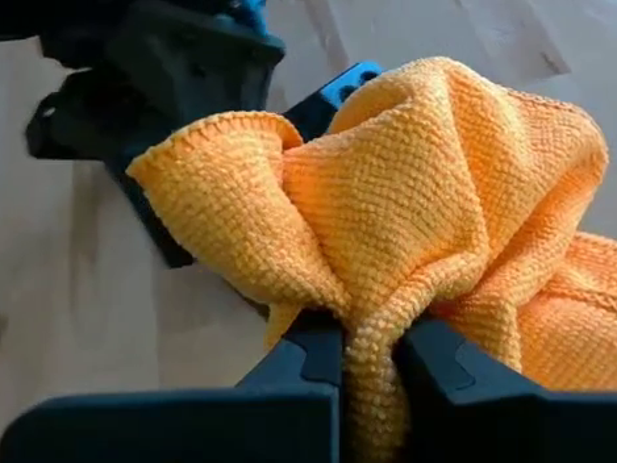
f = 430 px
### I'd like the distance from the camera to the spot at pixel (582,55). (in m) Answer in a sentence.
I'd estimate 0.262 meters.

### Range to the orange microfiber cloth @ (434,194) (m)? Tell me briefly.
Around 0.082 meters.

